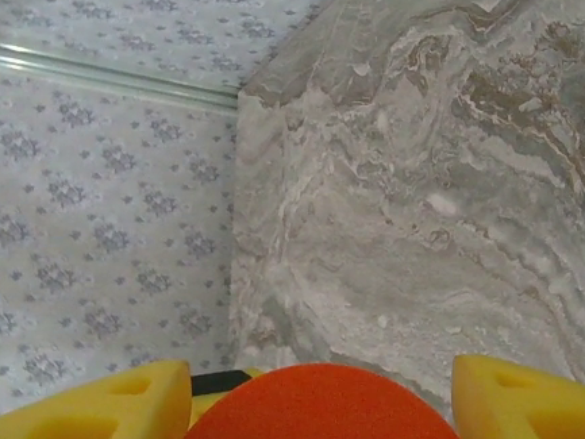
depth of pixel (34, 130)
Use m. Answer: I'd say 0.735 meters.
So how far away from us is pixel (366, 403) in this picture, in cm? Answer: Its depth is about 8.0 centimeters.
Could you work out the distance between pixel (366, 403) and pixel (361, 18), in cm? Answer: Somewhere around 48.8 centimeters.
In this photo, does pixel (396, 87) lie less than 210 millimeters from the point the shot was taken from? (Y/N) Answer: N
